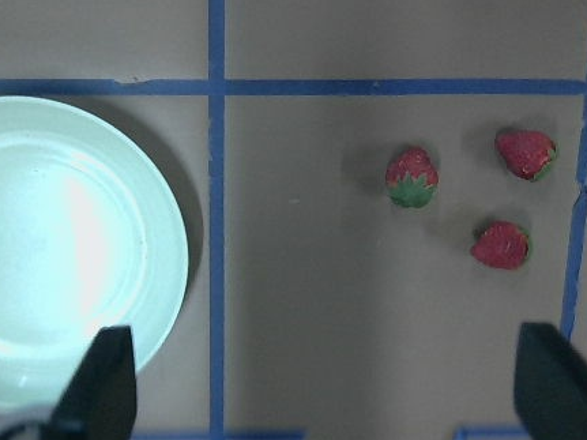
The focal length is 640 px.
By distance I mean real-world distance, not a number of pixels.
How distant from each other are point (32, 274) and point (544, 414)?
354 millimetres

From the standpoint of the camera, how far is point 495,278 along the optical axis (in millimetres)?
433

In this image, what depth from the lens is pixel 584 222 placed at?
1.402 feet

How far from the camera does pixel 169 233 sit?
1.312ft

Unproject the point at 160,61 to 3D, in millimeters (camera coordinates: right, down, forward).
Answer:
(-82, -97, 384)

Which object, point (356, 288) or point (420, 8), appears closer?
point (420, 8)

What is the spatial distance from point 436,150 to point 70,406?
0.333 m

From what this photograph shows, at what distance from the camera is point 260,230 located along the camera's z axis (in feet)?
1.362

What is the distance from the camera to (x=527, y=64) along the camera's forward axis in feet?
1.306

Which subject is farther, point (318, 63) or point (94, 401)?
point (318, 63)

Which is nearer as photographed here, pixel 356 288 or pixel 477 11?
pixel 477 11

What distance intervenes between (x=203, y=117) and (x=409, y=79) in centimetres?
13.0

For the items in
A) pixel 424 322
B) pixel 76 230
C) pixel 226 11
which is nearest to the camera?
pixel 226 11

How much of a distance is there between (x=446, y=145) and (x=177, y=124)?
171 mm

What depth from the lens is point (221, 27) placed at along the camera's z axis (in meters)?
0.381

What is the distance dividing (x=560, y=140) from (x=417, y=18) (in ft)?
0.402

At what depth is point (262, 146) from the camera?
0.401 meters

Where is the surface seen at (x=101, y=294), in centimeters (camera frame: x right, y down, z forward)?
(-12.5, 4.9, 41.5)

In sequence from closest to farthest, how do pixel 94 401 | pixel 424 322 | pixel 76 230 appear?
1. pixel 94 401
2. pixel 76 230
3. pixel 424 322

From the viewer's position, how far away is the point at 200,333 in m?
0.430

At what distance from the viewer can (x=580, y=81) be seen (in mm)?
403

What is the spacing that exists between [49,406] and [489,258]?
11.25 inches

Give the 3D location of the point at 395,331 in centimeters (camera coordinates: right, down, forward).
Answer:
(6.9, 7.6, 43.9)
